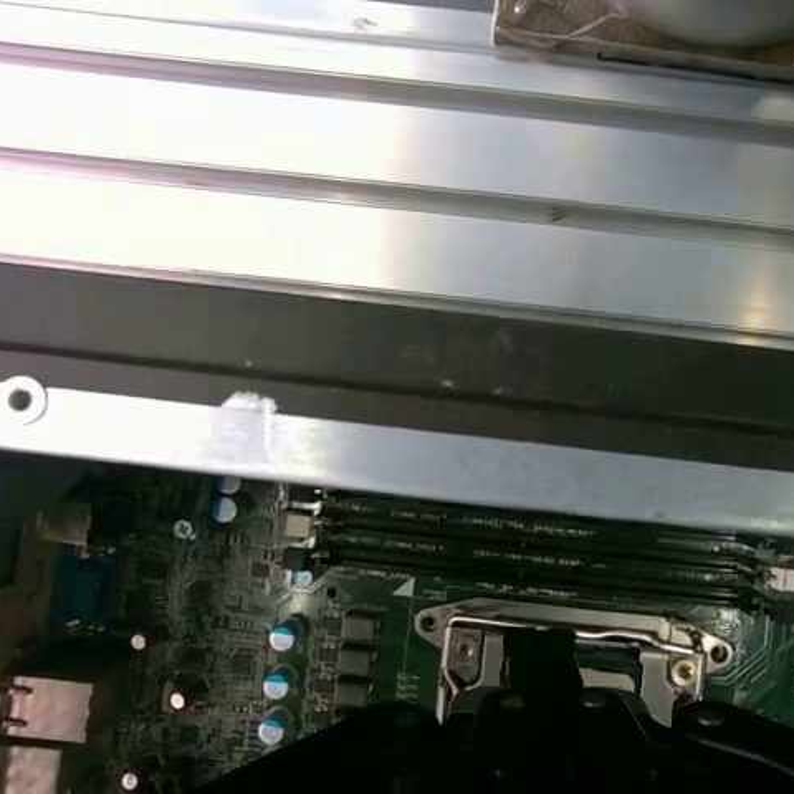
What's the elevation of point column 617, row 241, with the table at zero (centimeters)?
Its height is 0.0 cm.
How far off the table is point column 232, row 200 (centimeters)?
It's 0.0 cm up.
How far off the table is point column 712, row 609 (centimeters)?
Its height is 3.2 cm.
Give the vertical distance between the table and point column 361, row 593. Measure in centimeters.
It's 2.9 cm up.
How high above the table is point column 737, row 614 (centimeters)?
It's 3.1 cm up.
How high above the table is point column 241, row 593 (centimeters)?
Its height is 2.9 cm.
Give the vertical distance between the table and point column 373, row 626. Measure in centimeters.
It's 3.6 cm up.
